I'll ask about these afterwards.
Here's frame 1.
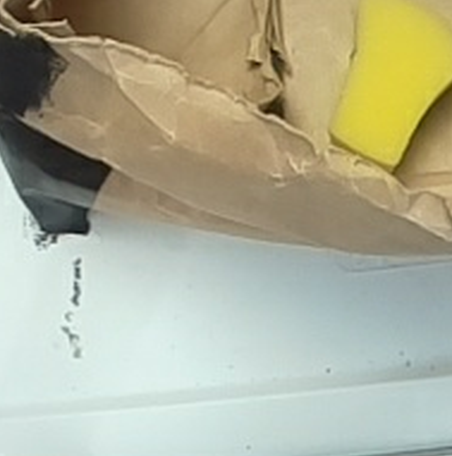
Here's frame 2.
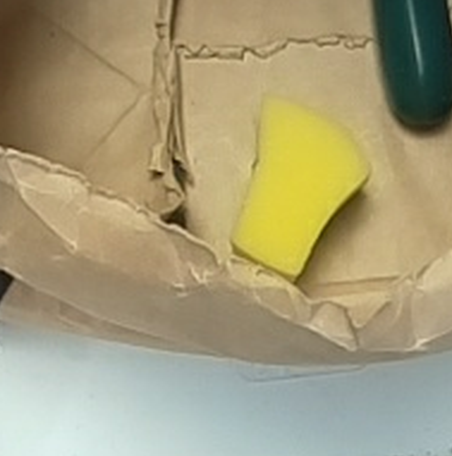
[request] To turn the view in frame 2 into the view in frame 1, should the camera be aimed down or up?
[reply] down
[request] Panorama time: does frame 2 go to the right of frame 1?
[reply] yes
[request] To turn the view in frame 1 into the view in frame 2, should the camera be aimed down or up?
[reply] up
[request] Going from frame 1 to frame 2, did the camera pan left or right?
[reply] right
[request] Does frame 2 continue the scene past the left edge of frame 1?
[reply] no
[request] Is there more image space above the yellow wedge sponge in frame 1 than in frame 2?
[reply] no
